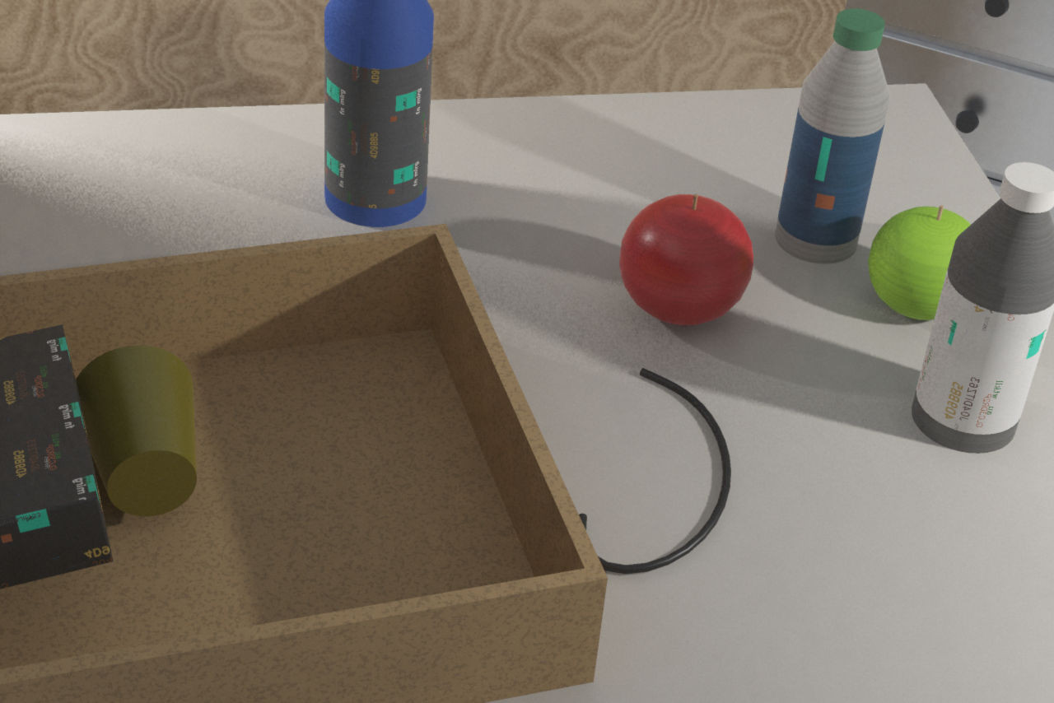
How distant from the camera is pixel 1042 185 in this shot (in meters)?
1.002

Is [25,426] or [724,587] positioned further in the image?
[724,587]

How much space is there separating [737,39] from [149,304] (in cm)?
72.5

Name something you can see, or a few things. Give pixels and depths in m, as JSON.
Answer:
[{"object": "bottle", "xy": [835, 144], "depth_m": 1.173}]

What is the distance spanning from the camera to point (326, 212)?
4.061ft

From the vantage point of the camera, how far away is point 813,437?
1.093 m

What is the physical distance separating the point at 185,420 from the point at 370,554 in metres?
0.122

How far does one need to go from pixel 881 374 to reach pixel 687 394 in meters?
0.128

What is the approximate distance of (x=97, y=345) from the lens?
1077 millimetres

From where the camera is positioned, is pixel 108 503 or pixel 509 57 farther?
pixel 509 57

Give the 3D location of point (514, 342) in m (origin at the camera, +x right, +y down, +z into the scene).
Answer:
(-0.008, -0.006, 1.144)

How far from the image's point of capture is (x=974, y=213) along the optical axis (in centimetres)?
129.0

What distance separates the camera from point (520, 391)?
3.252ft

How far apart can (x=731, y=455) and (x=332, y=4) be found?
14.76 inches

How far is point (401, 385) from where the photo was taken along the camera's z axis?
3.608 ft

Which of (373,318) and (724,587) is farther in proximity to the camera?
(373,318)

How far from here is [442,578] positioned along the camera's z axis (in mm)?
980

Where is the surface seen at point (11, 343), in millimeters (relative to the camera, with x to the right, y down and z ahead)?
(-272, -4, 980)
